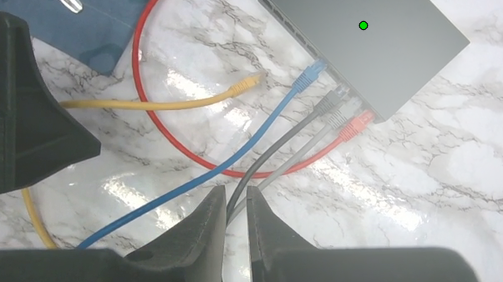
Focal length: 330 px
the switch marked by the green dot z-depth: 10.9 in
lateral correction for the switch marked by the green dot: 4.1 in right
